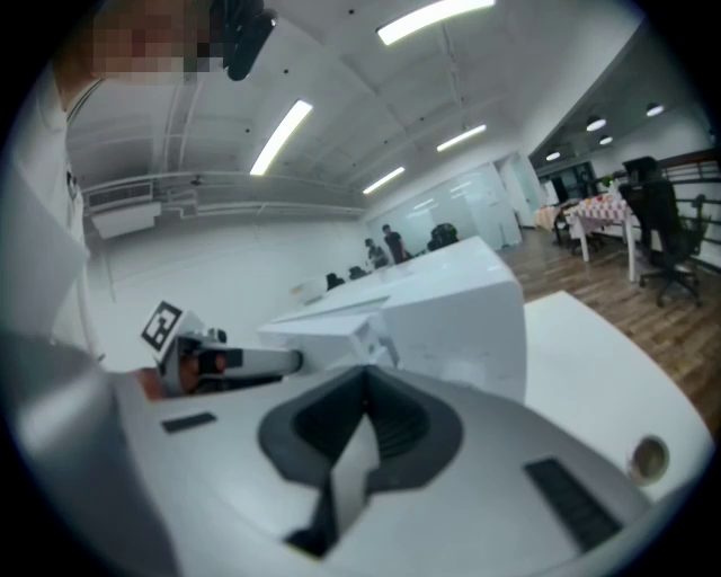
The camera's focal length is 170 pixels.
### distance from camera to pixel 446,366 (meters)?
The camera depth at pixel 446,366 is 0.11 m.

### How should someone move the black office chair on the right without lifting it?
Hold it by the backrest and roll it gently along the floor on its wheels.

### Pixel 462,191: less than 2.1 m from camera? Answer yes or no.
No.

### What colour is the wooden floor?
Brown

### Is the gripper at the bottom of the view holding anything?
I can't tell for sure, but a thin, pale, flat piece is visible at the dark opening in the middle of the gripper.

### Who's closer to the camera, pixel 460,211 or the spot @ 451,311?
Comparing pixel 460,211 with the spot @ 451,311, the nearer to the camera is the spot @ 451,311.

